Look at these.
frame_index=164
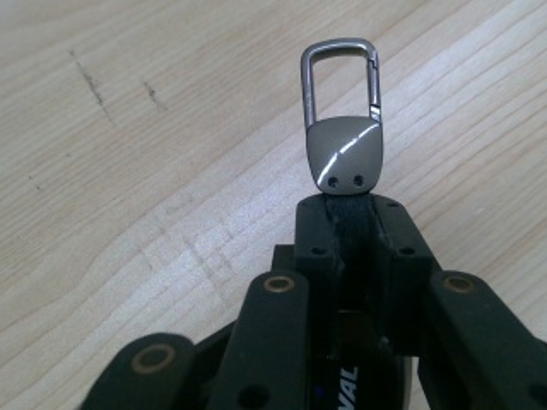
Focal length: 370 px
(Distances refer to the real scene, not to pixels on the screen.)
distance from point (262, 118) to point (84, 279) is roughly 10.1 cm
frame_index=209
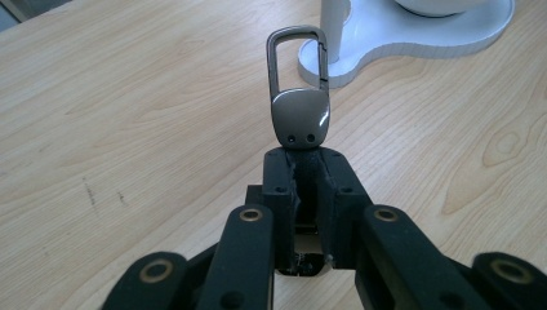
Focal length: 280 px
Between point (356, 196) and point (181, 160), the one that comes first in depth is point (356, 196).
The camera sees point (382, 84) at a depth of 26.4 cm.
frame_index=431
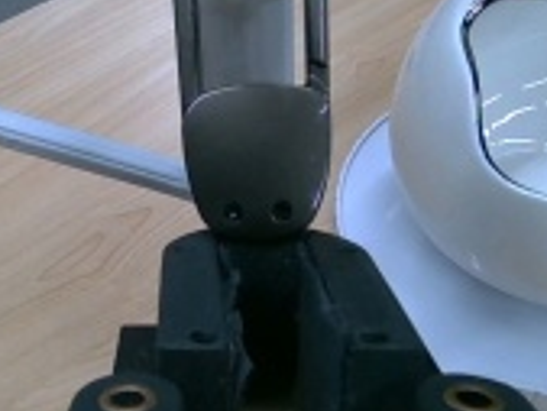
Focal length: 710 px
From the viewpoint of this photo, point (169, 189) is 14.5 cm away.
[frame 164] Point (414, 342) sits 7.9 cm from the camera.
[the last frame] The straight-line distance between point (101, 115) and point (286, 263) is 28.6 cm.
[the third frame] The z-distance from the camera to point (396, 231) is 30.2 cm.
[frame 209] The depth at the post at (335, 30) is 23.5 cm.
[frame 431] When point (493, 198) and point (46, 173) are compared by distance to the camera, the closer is point (493, 198).
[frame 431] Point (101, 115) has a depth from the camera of 37.0 cm.
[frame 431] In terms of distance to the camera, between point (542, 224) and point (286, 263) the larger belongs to point (542, 224).
